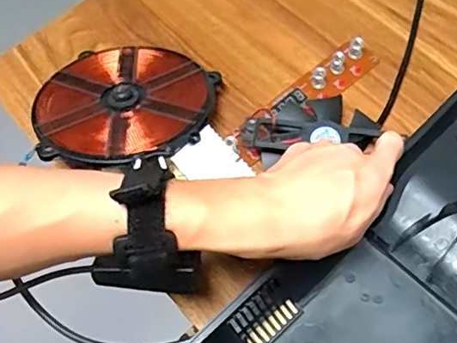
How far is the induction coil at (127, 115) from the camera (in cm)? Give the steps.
Edges: (31, 107), (216, 107)
Actual size ≈ 16.4 cm
Size in the image = 216 - 31 = 185 px
Focal length ≈ 520 px
Depth = focal length · actual size / size in the image = 520 · 16.4 / 185 = 46.1 cm
